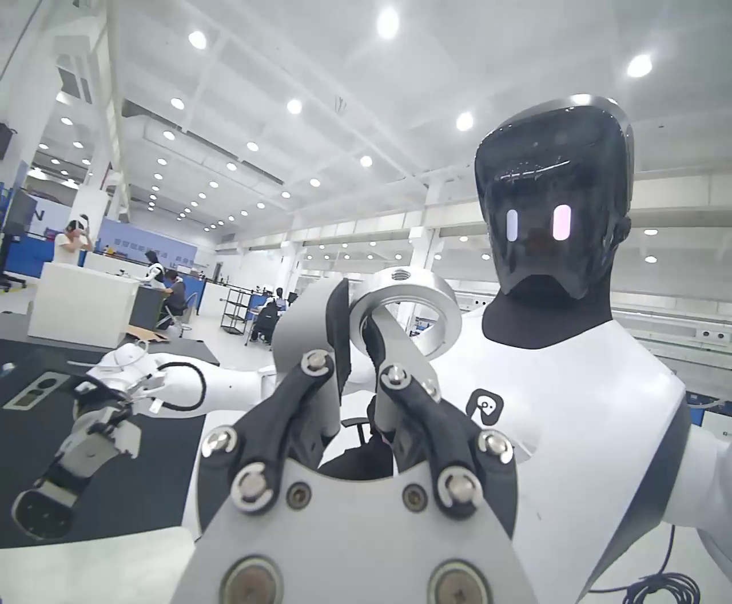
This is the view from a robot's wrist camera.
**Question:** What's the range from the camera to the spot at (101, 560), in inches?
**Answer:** 15.7 inches.

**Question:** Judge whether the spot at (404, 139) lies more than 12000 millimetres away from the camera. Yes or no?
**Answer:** No.

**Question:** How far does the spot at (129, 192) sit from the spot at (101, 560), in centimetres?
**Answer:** 968.6 centimetres.

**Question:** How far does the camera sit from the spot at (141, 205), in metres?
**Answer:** 7.233 metres.

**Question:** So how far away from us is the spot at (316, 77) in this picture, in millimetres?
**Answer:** 4290 millimetres.

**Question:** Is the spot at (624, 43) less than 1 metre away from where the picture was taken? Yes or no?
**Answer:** No.

